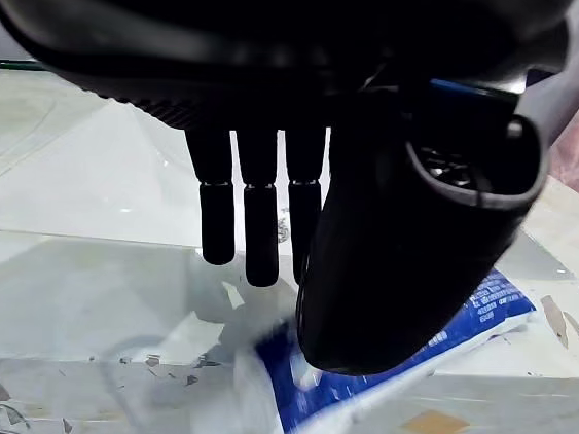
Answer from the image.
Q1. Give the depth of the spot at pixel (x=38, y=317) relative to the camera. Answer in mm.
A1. It's about 151mm away.

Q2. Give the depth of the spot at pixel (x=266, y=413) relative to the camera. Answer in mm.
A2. Estimated at 144mm.

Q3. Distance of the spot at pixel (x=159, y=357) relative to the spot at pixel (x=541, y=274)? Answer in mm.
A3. They're about 291mm apart.

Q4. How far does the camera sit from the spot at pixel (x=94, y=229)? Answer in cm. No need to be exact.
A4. Around 22cm.

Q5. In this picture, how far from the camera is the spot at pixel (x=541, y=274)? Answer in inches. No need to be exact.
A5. Around 10in.

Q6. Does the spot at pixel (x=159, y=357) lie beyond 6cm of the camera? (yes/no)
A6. yes

